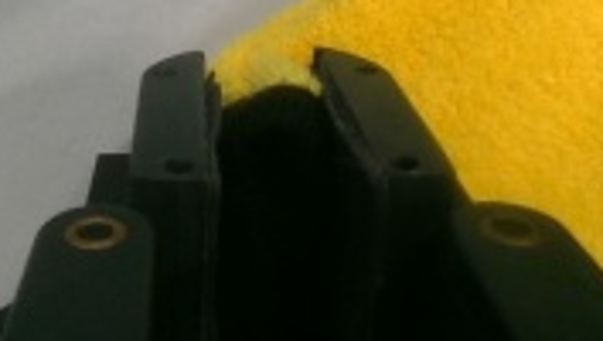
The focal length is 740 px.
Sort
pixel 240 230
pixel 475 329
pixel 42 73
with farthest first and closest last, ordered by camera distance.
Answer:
pixel 42 73 → pixel 240 230 → pixel 475 329

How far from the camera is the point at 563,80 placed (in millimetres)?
118

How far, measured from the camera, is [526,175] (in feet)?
0.363

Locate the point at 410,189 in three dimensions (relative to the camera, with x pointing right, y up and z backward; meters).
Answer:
(0.010, -0.002, -0.075)

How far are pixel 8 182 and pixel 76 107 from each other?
0.016m

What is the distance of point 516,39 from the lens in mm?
120

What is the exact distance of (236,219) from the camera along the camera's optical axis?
0.296 feet

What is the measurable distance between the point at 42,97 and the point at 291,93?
0.138 feet

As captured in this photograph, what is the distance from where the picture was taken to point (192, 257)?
76 millimetres

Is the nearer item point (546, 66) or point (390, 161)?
point (390, 161)

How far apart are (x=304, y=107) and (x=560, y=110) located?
4.5 centimetres

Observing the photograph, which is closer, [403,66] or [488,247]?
[488,247]

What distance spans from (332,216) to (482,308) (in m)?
0.024

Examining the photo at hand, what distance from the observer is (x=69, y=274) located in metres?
0.062

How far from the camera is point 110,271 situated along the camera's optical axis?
63 mm

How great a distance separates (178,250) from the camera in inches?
2.97

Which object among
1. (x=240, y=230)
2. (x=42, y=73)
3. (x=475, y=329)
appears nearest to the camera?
(x=475, y=329)

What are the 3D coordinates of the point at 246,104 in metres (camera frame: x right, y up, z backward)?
(-0.007, 0.008, -0.093)

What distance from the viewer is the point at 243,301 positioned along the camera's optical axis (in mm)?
91

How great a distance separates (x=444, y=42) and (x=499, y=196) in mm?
25

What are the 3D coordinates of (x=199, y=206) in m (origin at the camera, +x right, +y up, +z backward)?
(-0.010, -0.004, -0.074)

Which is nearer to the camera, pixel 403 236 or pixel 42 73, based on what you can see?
pixel 403 236

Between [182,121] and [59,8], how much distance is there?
0.148 feet
